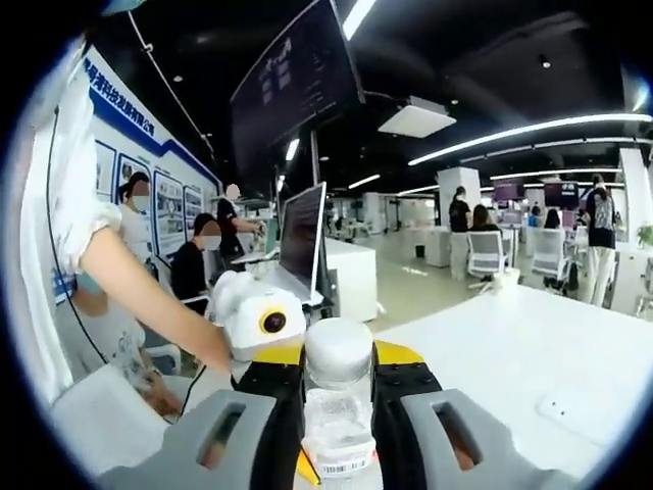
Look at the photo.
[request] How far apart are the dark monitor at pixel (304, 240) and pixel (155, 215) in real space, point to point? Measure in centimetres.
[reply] 248.0 centimetres or so.
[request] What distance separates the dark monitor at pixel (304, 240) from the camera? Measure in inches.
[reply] Its depth is about 19.6 inches.
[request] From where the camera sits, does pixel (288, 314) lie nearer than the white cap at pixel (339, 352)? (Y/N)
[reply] N
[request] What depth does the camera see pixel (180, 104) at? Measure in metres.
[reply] Its depth is about 1.838 metres.
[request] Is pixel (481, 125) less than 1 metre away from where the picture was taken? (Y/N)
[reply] N
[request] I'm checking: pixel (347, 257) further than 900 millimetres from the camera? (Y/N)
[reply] Y
